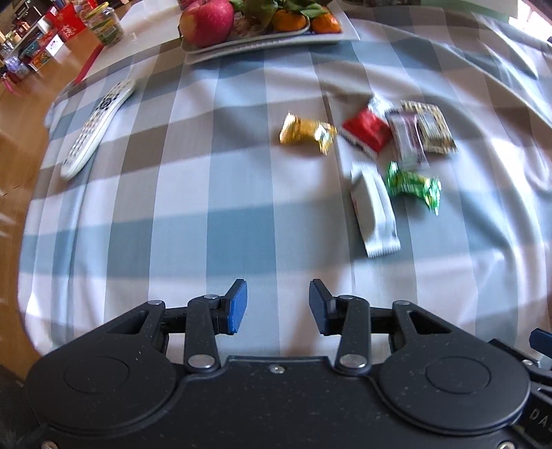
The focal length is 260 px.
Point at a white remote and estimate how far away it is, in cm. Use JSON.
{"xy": [96, 125], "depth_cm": 27.6}
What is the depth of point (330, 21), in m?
0.260
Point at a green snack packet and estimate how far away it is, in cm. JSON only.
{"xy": [399, 181], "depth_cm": 20.7}
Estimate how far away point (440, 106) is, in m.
0.236
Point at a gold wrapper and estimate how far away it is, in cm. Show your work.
Pixel: (297, 130)
Endpoints: (282, 127), (333, 141)
Size in the image = √((333 − 282)² + (141 − 127)²) = 53 px
True size ≈ 5.2 cm
Depth = focal length × true size / size in the image = 260 × 5.2 / 53 = 25.5 cm
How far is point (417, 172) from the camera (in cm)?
21.8
